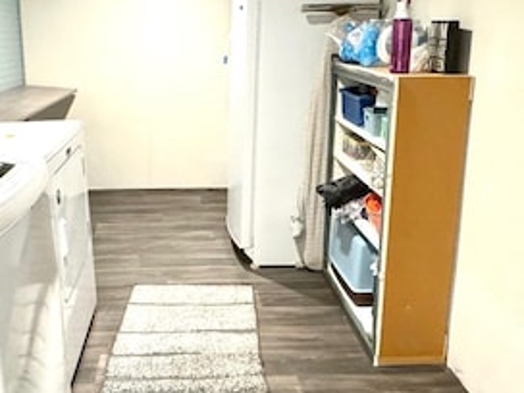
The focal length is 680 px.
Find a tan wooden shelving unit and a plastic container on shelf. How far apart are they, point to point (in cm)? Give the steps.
Tan wooden shelving unit: at (407, 207), depth ≈ 258.9 cm
Plastic container on shelf: at (353, 259), depth ≈ 305.3 cm
Gap across the image ≈ 28.0 cm
Depth gap = 305.3 - 258.9 = 46.4 cm
Straight-line distance = √(gap across the image² + depth gap²) = √(28.0² + 46.4²) = 54.2 cm
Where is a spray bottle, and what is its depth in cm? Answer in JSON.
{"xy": [401, 35], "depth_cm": 257.9}
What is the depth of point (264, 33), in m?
3.303
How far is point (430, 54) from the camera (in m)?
2.592
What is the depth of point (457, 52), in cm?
262.2
